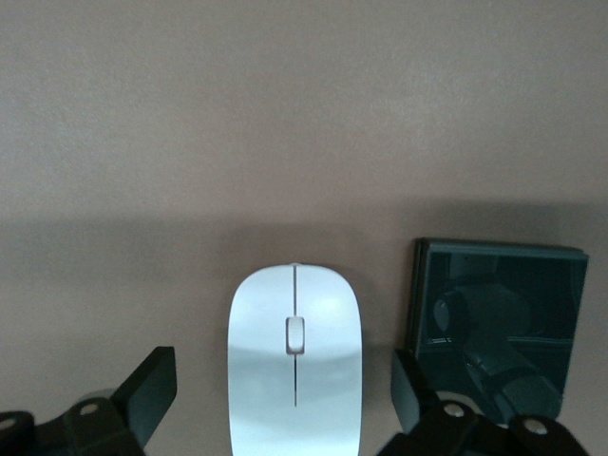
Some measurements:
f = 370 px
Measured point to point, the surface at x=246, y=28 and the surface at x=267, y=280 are 10cm apart.
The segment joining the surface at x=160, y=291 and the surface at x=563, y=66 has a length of 20cm.
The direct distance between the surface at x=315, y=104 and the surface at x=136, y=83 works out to 8cm.
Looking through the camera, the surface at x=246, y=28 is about 15cm away.
